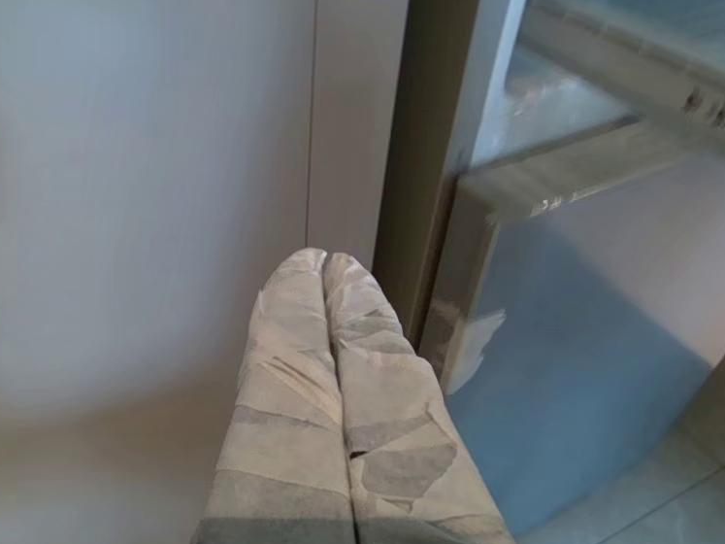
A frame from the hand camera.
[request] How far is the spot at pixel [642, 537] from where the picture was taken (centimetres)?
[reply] 115.2 cm.
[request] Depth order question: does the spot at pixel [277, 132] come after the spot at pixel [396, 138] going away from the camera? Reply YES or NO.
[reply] NO.
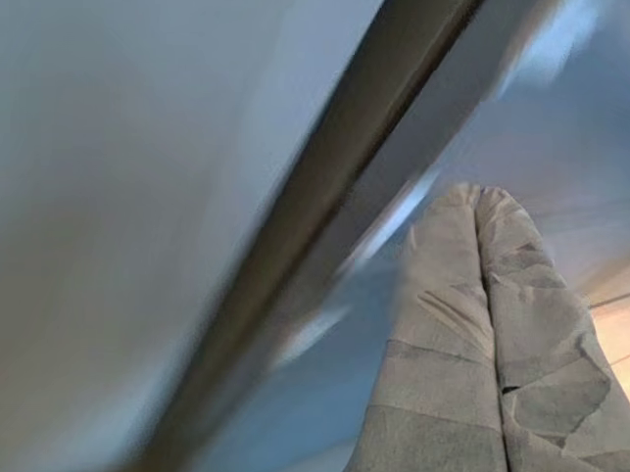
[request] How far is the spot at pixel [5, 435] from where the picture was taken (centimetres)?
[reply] 69.6 cm.
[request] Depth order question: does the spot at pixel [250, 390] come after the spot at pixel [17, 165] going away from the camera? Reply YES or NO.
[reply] YES.
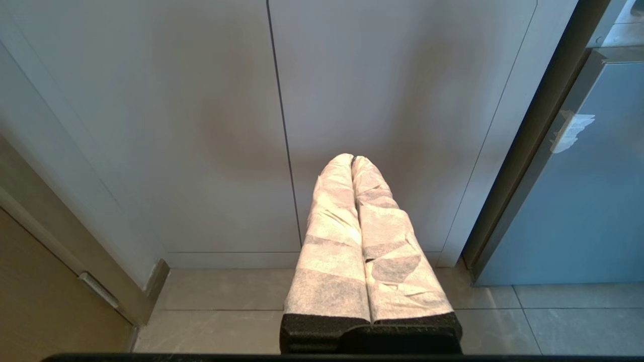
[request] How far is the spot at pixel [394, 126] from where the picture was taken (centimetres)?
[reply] 72.6 cm.
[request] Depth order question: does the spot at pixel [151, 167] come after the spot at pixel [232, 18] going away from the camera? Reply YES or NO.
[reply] YES.
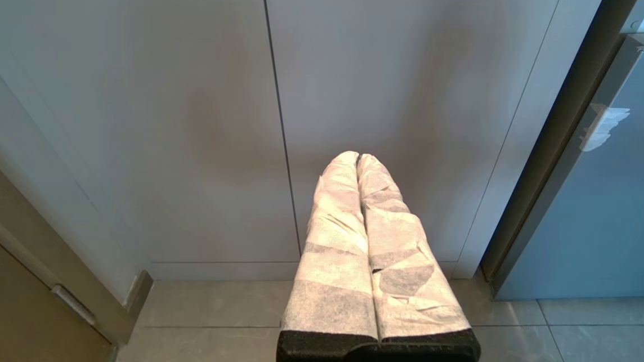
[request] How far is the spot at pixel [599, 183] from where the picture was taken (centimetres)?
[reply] 73.9 cm.
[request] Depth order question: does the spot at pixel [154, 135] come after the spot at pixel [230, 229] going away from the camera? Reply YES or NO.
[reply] NO.
